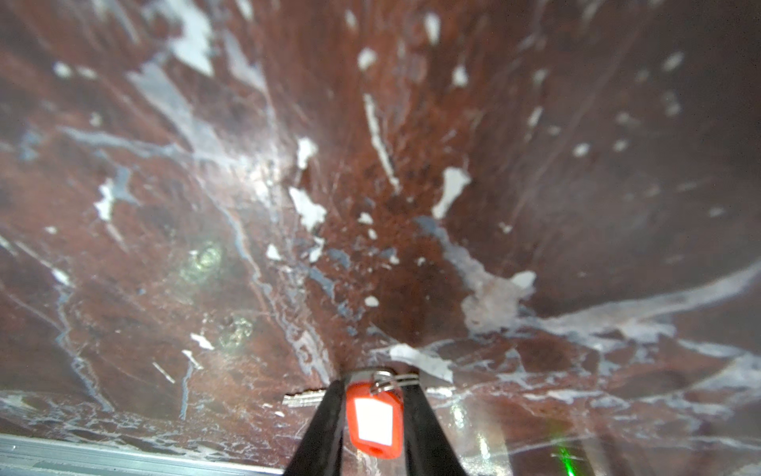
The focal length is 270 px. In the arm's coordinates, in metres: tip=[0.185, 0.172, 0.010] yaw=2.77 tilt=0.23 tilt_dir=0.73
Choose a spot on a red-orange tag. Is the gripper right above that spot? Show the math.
Red-orange tag: pixel (373, 412)
Spot straight below the gripper: (367, 393)
Gap right in the picture: about 0.003 m
Gap up in the picture: about -0.007 m
Picture right, in the arm's axes = (cos(yaw), sin(yaw)) = (cos(2.77), sin(2.77)) = (-0.932, 0.363)
Picture up, in the arm's axes = (-sin(yaw), cos(yaw)) = (-0.363, -0.932)
Move = gap right * picture right + gap up * picture up = 0.003 * (-0.932, 0.363) + (-0.007) * (-0.363, -0.932) = (0.000, 0.008) m
Goal = tip + move = (0.185, 0.172) + (0.000, 0.008) = (0.185, 0.180) m
Length of the move = sqrt(0.000^2 + 0.008^2) = 0.008 m
Lined up (within 0.02 m)? 0.008 < 0.02, so yes
